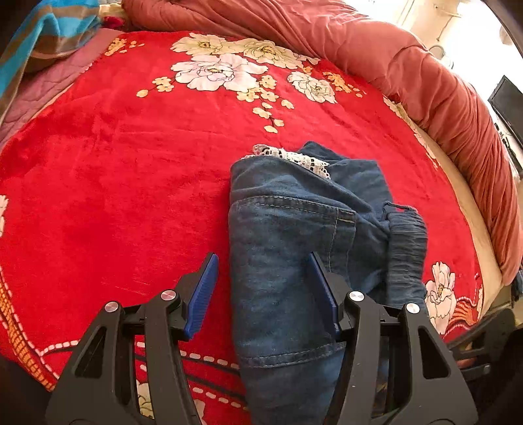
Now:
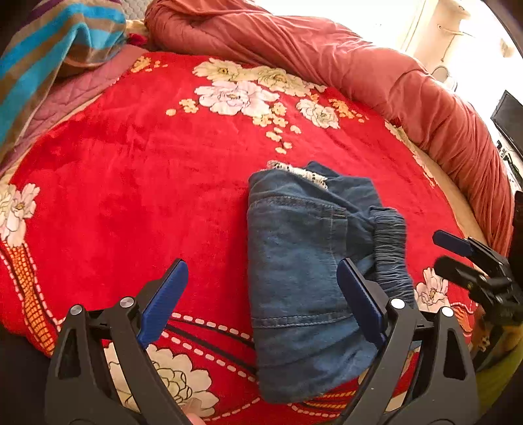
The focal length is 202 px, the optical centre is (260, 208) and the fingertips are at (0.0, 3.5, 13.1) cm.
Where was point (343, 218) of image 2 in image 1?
[351, 225]
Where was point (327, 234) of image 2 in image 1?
[328, 246]
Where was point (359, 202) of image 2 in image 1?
[366, 190]
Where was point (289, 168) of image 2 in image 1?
[282, 154]
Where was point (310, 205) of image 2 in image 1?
[309, 208]
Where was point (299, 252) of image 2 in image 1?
[292, 271]
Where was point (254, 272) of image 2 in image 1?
[237, 300]
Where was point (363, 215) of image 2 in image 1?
[376, 219]
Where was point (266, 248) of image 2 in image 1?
[252, 270]
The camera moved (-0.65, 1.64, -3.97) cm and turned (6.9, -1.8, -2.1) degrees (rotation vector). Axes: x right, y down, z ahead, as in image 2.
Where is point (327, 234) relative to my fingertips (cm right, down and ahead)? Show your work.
In image 1: (328, 246)
Lens distortion: small
Without the rotation = (328, 246) rotated by (-6.9, 1.8, 2.1) degrees = (335, 275)
Disparity in y = 275 - 234 = 41 px
Pixels from centre = 275 - 208 = 67 px
Depth = (focal length * move down - pixels from centre * move ahead) / disparity = (202 * 1.64 - 67 * (-3.97)) / 41 = (331.28 - (-265.99)) / 41 = 597.27 / 41 = 14.6 cm
Right of the camera: about 5.0 cm
Down from the camera: about 2.0 cm
Offset = (right, down, depth) - fingertips = (5.0, 2.0, 14.6) - (0.0, 3.5, 13.1) = (5.0, -1.5, 1.5) cm
Between the fingers? no
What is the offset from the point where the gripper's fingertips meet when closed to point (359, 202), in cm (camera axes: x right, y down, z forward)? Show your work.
In image 1: (366, 190)
Lens distortion: noticeable, but triangulation still works here
Without the rotation = (366, 190) rotated by (-6.9, 1.8, 2.1) degrees = (374, 218)
Disparity in y = 218 - 202 = 16 px
Pixels from centre = 218 - 208 = 10 px
Depth = (focal length * move down - pixels from centre * move ahead) / disparity = (202 * 1.64 - 10 * (-3.97)) / 16 = (331.28 - (-39.7)) / 16 = 370.98 / 16 = 23.2 cm
Right of the camera: about 12.4 cm
Down from the camera: about -0.8 cm
Offset = (right, down, depth) - fingertips = (12.4, -0.8, 23.2) - (0.0, 3.5, 13.1) = (12.4, -4.3, 10.1) cm
Between the fingers? no
